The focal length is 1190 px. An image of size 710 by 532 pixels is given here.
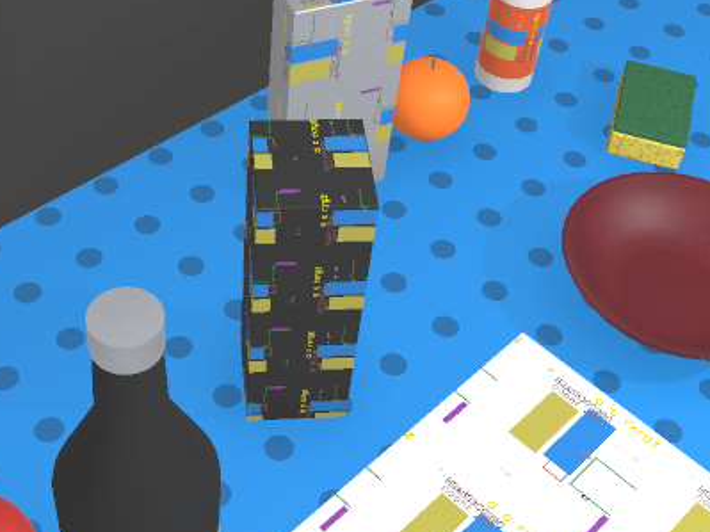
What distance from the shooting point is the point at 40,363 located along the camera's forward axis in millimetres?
800

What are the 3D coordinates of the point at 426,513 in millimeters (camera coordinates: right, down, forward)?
(45, 155, 754)

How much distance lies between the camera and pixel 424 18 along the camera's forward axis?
1091mm

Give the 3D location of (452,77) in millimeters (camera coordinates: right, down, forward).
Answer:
(77, -149, 945)

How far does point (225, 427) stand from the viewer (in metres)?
0.78

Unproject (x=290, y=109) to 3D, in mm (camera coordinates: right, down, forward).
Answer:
(-45, -111, 844)

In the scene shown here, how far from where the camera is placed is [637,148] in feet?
3.21

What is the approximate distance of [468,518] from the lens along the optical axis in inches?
29.72

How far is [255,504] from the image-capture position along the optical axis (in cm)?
74.6

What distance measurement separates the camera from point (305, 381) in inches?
29.90

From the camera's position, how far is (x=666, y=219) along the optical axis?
92.9 centimetres

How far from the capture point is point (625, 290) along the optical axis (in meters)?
0.89
